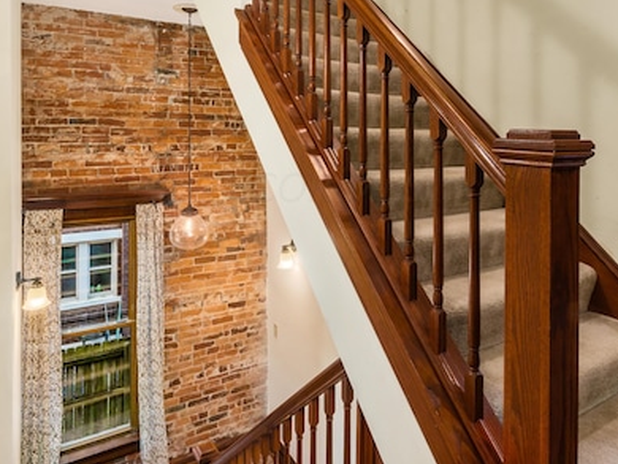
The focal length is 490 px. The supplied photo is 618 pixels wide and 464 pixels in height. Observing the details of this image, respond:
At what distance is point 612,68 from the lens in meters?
1.83

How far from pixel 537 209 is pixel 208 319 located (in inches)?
164

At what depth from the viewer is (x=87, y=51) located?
395 centimetres

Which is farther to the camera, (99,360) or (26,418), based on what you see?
(99,360)

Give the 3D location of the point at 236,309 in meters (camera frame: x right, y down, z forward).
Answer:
(-0.70, 0.75, 4.97)

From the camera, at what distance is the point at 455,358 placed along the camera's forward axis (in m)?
1.38

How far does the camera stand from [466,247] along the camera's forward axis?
1845 millimetres

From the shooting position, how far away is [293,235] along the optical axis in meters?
2.01

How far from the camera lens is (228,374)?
5017 mm

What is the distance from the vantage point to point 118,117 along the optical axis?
13.6ft

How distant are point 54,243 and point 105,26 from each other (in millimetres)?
1815

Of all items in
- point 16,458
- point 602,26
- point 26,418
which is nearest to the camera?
point 602,26

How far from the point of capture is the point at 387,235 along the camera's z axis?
1532 millimetres

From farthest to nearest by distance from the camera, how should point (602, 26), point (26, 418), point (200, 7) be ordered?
point (26, 418) > point (200, 7) > point (602, 26)

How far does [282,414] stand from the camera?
2587 millimetres

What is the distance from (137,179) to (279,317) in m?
1.86

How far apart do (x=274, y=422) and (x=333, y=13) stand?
2611mm

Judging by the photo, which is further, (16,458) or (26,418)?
(26,418)

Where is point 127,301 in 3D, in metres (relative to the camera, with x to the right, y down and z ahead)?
(-1.66, 0.62, 4.66)

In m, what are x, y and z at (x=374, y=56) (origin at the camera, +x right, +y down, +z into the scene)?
(0.41, -1.08, 2.92)

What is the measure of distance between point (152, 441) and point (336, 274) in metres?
3.62

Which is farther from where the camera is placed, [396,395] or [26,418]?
[26,418]

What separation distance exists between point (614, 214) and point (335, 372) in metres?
1.34
